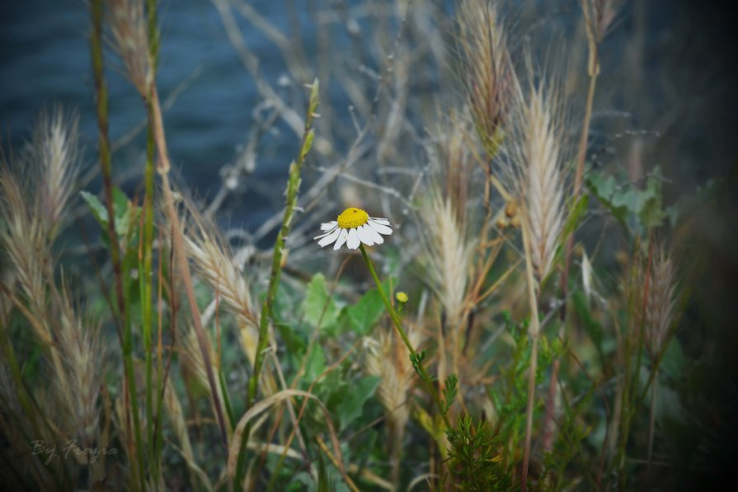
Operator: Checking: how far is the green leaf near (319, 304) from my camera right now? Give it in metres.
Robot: 0.409 metres
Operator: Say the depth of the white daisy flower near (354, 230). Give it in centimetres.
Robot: 29.4 centimetres
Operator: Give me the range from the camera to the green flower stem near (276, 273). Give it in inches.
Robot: 12.2 inches
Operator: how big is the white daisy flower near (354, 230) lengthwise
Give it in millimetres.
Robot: 25 millimetres
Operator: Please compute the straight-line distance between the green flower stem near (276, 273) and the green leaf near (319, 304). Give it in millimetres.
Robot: 101 millimetres
